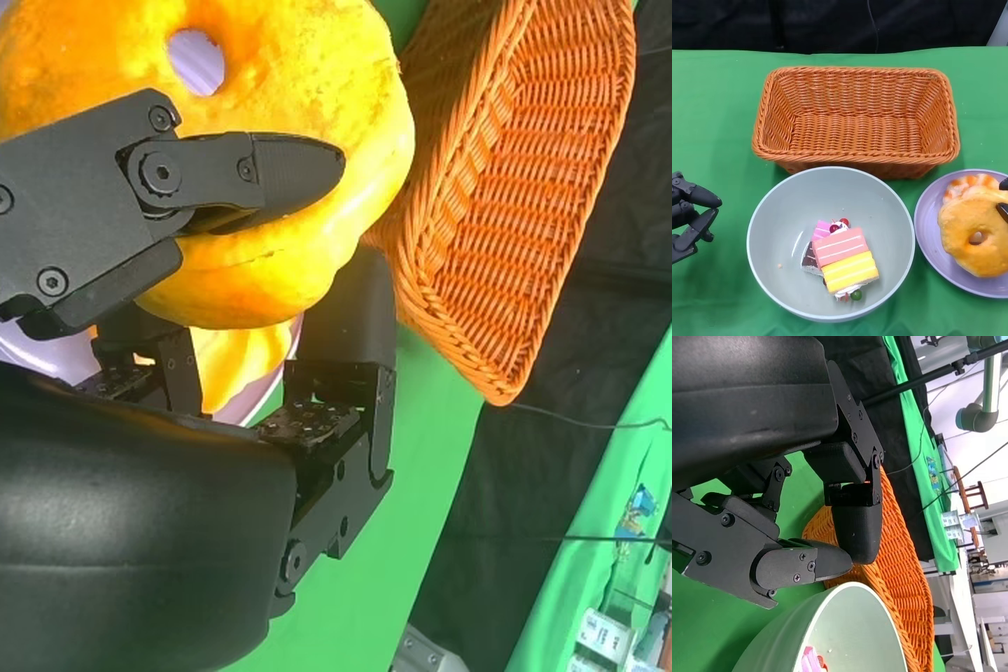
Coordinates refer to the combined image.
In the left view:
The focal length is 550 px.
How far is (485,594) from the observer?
0.758m

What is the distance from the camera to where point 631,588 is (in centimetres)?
87.6

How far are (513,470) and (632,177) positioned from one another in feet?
1.721

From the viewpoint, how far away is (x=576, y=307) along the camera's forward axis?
0.861 m

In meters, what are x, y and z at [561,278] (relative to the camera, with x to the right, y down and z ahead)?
(0.158, -0.041, 0.389)

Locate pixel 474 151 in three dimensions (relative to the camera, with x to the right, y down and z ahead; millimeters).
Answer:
(101, -136, 407)

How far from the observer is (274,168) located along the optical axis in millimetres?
120

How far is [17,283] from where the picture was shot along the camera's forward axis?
0.081m

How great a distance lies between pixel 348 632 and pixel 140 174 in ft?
1.389

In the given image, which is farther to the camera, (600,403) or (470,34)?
(600,403)

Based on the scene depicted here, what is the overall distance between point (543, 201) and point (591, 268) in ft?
1.691

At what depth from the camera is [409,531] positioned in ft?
1.540

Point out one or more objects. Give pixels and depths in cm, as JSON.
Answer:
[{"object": "bread", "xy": [269, 84], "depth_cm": 14.5}]

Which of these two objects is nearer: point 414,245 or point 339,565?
point 414,245

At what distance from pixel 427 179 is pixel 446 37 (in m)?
0.123

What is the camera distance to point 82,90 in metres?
0.125

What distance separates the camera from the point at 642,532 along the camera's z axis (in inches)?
33.48

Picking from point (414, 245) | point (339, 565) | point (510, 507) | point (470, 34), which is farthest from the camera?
point (510, 507)
